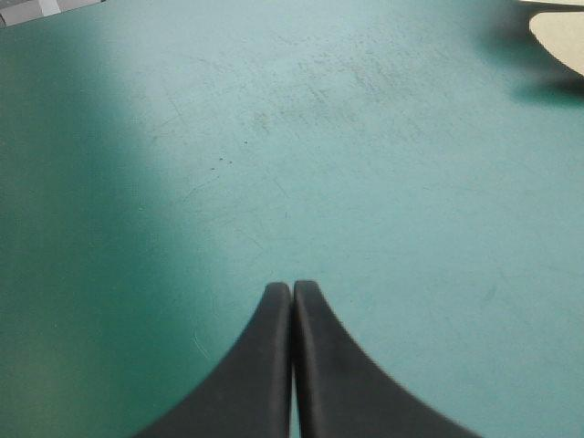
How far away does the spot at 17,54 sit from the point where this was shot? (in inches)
23in, roughly.
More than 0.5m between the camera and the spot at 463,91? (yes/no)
no
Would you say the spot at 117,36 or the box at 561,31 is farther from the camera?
It would be the spot at 117,36.
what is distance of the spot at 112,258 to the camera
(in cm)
About 34cm from the camera.
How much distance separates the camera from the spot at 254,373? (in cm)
8cm.
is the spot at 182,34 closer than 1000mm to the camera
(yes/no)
yes
